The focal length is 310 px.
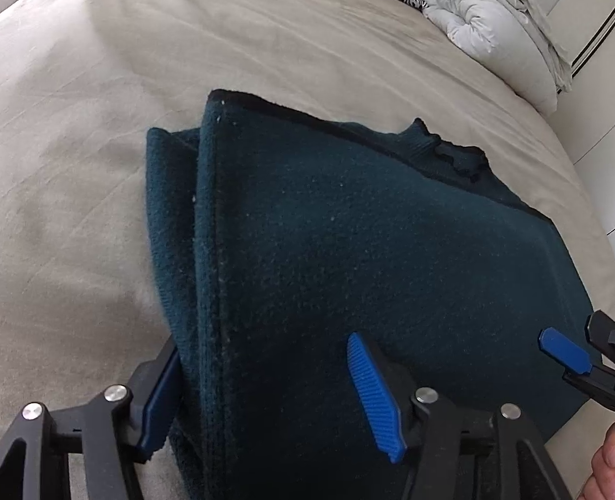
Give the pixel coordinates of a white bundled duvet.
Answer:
[492,21]

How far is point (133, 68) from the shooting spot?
0.544 feet

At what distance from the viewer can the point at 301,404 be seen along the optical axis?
9.8cm

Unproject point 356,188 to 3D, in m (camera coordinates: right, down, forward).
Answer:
(0.026, -0.032, 0.158)

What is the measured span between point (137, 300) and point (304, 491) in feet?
0.31

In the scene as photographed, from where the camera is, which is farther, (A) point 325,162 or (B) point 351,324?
(A) point 325,162

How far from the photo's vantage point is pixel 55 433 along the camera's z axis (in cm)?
4.9

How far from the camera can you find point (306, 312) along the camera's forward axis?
0.11 metres

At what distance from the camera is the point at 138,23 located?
0.20 meters

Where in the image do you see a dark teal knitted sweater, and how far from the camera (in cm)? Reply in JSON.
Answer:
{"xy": [371, 257], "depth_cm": 14.0}

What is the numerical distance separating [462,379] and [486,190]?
215 millimetres

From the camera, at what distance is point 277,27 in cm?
28.4

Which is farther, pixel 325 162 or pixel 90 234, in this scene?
pixel 325 162

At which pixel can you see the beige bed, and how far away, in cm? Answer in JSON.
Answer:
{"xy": [18, 156], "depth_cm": 10.3}

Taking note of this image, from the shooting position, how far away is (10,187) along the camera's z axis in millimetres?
96

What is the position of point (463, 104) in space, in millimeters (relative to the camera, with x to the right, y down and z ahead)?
(259, -232, 416)

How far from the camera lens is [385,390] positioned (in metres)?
0.08

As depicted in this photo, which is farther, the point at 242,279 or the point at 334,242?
the point at 334,242

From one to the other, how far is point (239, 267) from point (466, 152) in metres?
0.28
